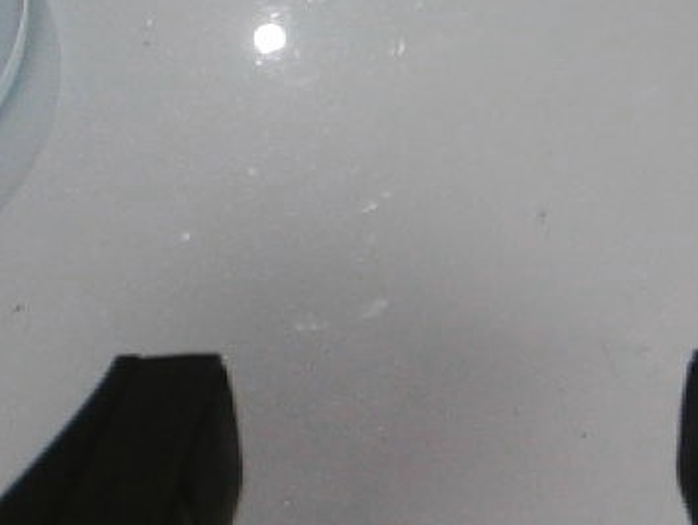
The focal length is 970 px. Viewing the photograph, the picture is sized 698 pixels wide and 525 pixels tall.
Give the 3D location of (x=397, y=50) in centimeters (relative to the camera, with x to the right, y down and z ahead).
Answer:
(2.0, -8.8, 39.9)

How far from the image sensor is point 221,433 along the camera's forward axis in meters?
0.112

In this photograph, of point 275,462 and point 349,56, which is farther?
point 349,56

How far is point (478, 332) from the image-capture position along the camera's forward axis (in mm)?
359

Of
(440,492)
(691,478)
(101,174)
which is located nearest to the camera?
(691,478)

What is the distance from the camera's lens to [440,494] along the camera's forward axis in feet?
1.128

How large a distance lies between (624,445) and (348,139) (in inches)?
6.14

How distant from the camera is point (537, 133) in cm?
38.1

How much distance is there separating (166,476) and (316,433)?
10.33 inches

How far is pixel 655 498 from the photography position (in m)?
0.336

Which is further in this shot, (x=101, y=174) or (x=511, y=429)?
(x=101, y=174)

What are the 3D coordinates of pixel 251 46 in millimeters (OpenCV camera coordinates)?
(-41, -91, 406)

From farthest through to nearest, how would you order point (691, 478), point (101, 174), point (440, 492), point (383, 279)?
1. point (101, 174)
2. point (383, 279)
3. point (440, 492)
4. point (691, 478)

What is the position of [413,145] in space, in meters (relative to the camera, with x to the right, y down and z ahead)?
(0.025, -0.047, 0.384)

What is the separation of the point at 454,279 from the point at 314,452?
8.0 centimetres

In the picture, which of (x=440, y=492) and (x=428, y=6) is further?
(x=428, y=6)

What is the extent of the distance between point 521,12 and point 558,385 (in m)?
0.157

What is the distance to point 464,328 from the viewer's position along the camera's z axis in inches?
14.17

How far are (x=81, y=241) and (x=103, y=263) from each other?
0.043 ft

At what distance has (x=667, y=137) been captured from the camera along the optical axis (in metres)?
0.376

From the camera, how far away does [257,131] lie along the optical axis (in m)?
0.393

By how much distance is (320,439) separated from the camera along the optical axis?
353 millimetres

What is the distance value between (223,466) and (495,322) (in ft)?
0.840
